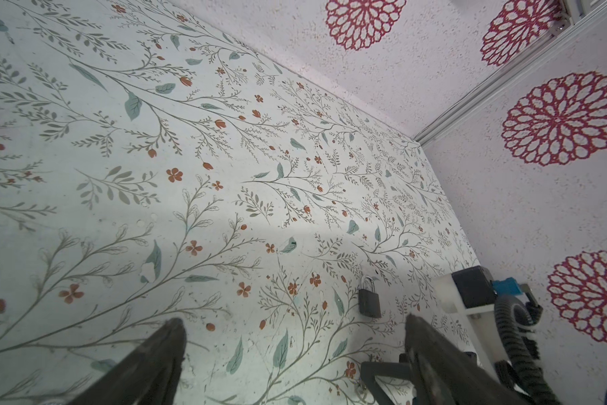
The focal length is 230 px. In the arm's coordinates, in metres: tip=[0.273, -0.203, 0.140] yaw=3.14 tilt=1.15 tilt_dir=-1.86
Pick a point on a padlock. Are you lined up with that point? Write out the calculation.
Padlock: at (368, 297)
Spot straight below the gripper: (207, 351)
Offset right in the picture ≈ 0.192 m
Offset up in the picture ≈ 0.059 m
Picture right, in the arm's axes = (cos(yaw), sin(yaw)) = (cos(3.14), sin(3.14)) = (-1.000, 0.002)
Picture up, in the arm's axes = (-sin(yaw), cos(yaw)) = (-0.002, -1.000)
Move = offset right × picture right + offset up × picture up = 0.192 × (-1.000, 0.002) + 0.059 × (-0.002, -1.000) = (-0.192, -0.059) m
Target = tip + move = (0.273, -0.203) + (-0.192, -0.059) = (0.081, -0.262) m
Length of the move = √((-0.192)² + (-0.059)²) = 0.201 m
Lined up (within 0.02 m)? 0.201 ≥ 0.02, so no
